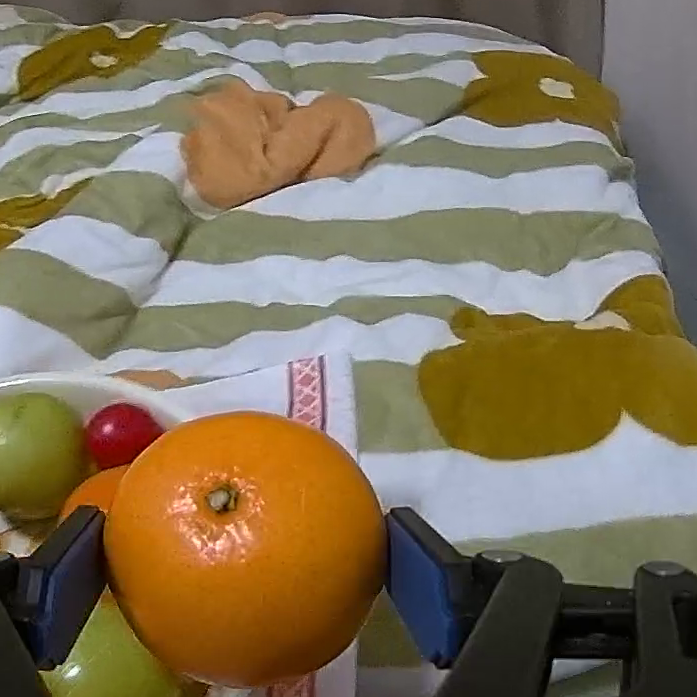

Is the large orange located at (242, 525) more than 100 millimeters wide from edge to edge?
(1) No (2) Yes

1

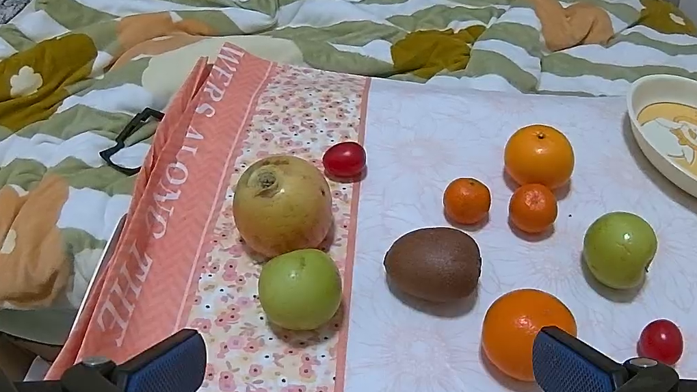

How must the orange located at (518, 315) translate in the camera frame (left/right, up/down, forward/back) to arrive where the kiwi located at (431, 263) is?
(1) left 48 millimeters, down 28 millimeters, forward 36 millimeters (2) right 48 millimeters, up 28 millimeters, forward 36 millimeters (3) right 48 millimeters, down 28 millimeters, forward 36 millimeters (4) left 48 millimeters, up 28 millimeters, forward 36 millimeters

4

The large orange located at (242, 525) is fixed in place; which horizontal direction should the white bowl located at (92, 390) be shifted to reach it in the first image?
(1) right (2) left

1

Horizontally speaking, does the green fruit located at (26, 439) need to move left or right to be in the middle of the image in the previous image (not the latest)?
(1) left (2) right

2

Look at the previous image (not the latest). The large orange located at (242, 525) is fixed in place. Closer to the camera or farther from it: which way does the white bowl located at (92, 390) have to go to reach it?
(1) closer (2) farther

1

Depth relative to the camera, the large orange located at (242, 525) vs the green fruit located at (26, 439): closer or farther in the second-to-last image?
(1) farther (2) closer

2

